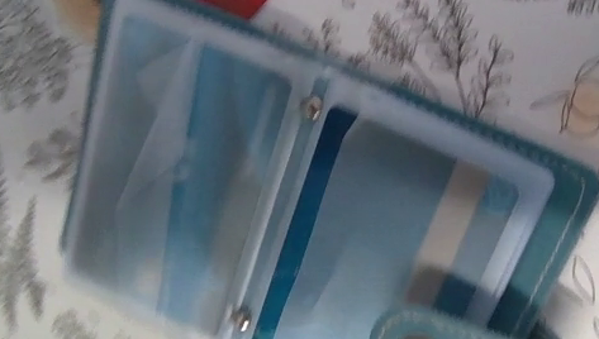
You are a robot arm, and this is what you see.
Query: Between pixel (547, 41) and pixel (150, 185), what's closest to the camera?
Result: pixel (547, 41)
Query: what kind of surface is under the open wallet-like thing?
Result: a white one with plant drawings
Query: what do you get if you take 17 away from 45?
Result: 28
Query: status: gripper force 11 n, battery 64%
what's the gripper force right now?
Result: 11 n
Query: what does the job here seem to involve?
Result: probably handling an open card holder
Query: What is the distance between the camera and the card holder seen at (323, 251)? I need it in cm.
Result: 14.9
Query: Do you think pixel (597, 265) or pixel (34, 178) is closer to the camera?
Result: pixel (597, 265)
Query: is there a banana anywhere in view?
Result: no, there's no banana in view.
